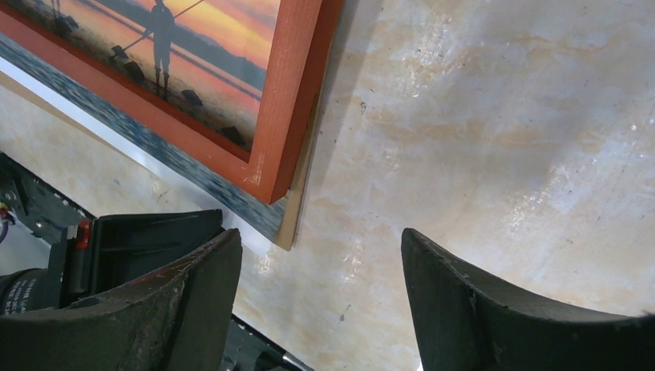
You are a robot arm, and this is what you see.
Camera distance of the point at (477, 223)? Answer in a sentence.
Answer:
The depth of the point at (477, 223) is 182 millimeters.
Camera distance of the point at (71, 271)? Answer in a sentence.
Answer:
The depth of the point at (71, 271) is 222 millimeters.
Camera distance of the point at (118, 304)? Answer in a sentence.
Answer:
The depth of the point at (118, 304) is 71 millimeters.
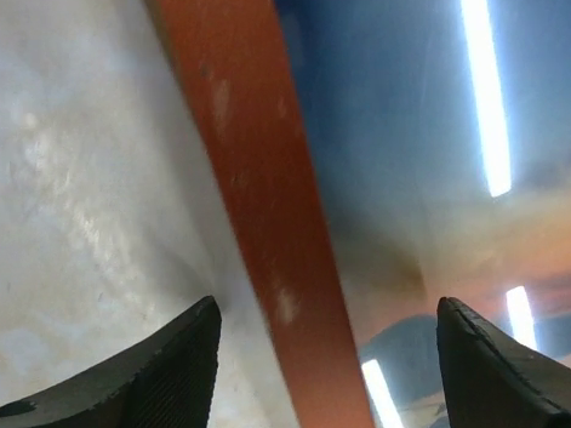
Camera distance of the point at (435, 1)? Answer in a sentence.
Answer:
The depth of the point at (435, 1) is 122 millimeters.
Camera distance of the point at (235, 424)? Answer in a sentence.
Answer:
The depth of the point at (235, 424) is 171 millimeters.
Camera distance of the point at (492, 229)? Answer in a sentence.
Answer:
The depth of the point at (492, 229) is 148 millimeters.
